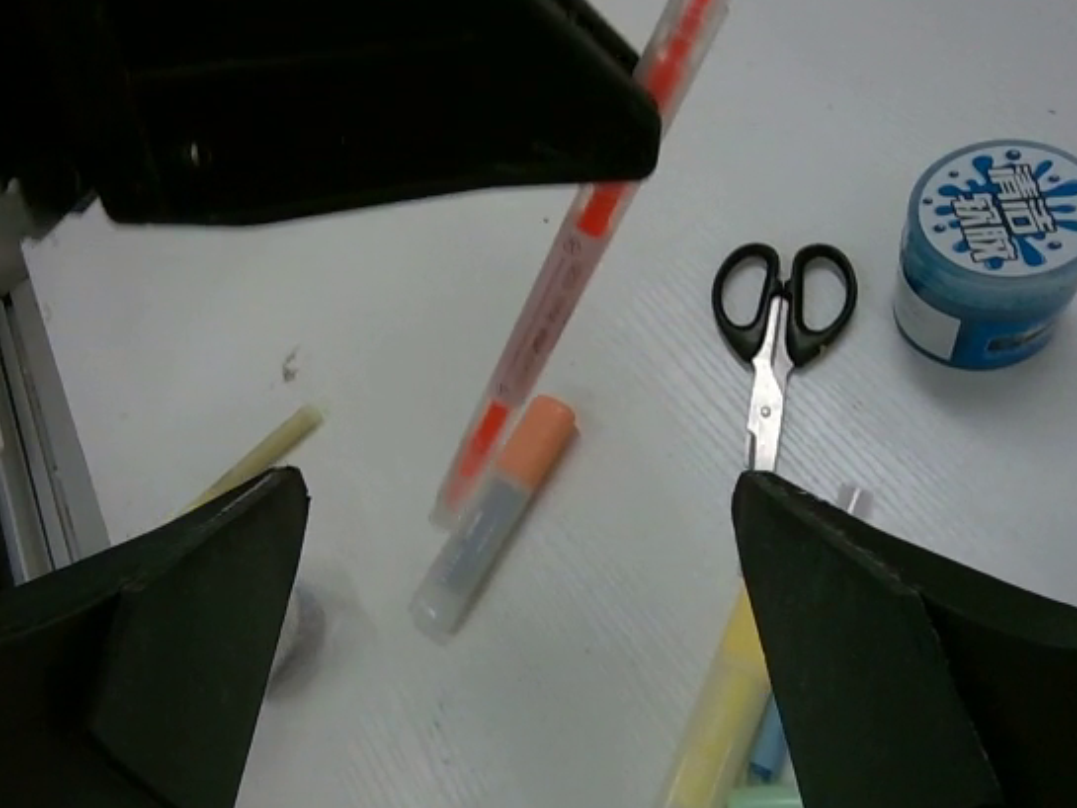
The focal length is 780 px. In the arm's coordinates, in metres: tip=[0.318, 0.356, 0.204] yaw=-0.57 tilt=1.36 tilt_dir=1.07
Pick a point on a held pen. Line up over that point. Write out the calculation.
Held pen: at (581, 243)
Where the gripper would land: (671, 653)
Error right in the image ≈ 0.017 m (measured parallel to the ground, though from here the point appears left of the landing spot)
Error up in the image ≈ 0.043 m
Image right, in the arm's axes = (cos(yaw), sin(yaw)) = (cos(-0.57), sin(-0.57)) = (0.842, -0.540)
Image up, in the arm's axes = (-sin(yaw), cos(yaw)) = (0.540, 0.842)
Move = error right × image right + error up × image up = 0.017 × (0.842, -0.540) + 0.043 × (0.540, 0.842) = (0.038, 0.027) m
Target = tip + move = (0.318, 0.356) + (0.038, 0.027) = (0.356, 0.383) m
Length of the move = √(0.038² + 0.027²) = 0.047 m
Lined up already (within 0.02 m)? 0.047 ≥ 0.02, so no
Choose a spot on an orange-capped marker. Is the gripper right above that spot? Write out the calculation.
Orange-capped marker: at (493, 520)
Where the gripper would land: (671, 653)
Error right in the image ≈ -0.077 m
Error up in the image ≈ 0.062 m
Image right, in the arm's axes = (cos(yaw), sin(yaw)) = (cos(-0.57), sin(-0.57)) = (0.842, -0.540)
Image up, in the arm's axes = (-sin(yaw), cos(yaw)) = (0.540, 0.842)
Move = error right × image right + error up × image up = -0.077 × (0.842, -0.540) + 0.062 × (0.540, 0.842) = (-0.031, 0.094) m
Target = tip + move = (0.318, 0.356) + (-0.031, 0.094) = (0.287, 0.450) m
Length of the move = √((-0.031)² + 0.094²) = 0.099 m
Lined up (within 0.02 m)? 0.099 ≥ 0.02, so no
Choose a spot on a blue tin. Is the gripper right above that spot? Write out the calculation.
Blue tin: at (1002, 253)
Where the gripper would land: (671, 653)
Error right in the image ≈ 0.138 m
Error up in the image ≈ 0.117 m
Image right, in the arm's axes = (cos(yaw), sin(yaw)) = (cos(-0.57), sin(-0.57)) = (0.842, -0.540)
Image up, in the arm's axes = (-sin(yaw), cos(yaw)) = (0.540, 0.842)
Move = error right × image right + error up × image up = 0.138 × (0.842, -0.540) + 0.117 × (0.540, 0.842) = (0.179, 0.024) m
Target = tip + move = (0.318, 0.356) + (0.179, 0.024) = (0.497, 0.380) m
Length of the move = √(0.179² + 0.024²) = 0.181 m
Lined up (within 0.02 m)? 0.181 ≥ 0.02, so no
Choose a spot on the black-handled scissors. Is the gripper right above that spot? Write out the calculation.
Black-handled scissors: at (779, 323)
Where the gripper would land: (671, 653)
Error right in the image ≈ 0.063 m
Error up in the image ≈ 0.141 m
Image right, in the arm's axes = (cos(yaw), sin(yaw)) = (cos(-0.57), sin(-0.57)) = (0.842, -0.540)
Image up, in the arm's axes = (-sin(yaw), cos(yaw)) = (0.540, 0.842)
Move = error right × image right + error up × image up = 0.063 × (0.842, -0.540) + 0.141 × (0.540, 0.842) = (0.129, 0.085) m
Target = tip + move = (0.318, 0.356) + (0.129, 0.085) = (0.447, 0.441) m
Length of the move = √(0.129² + 0.085²) = 0.154 m
Lined up (within 0.02 m)? 0.154 ≥ 0.02, so no
